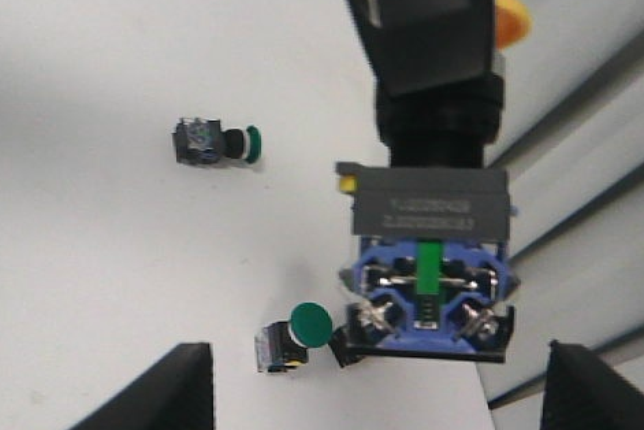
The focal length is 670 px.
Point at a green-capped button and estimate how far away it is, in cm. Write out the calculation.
Location: (309, 319)
Endpoints: (300, 304), (321, 345)
Size in pixels = sqrt((321 - 300)^2 + (345 - 304)^2) = 46 px
Physical size ≈ 3.8 cm
Depth = focal length * physical size / size in pixels = 670 * 3.8 / 46 = 55.3 cm
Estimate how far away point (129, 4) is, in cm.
69.3
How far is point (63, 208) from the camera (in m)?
0.549
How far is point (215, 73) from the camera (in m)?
0.721
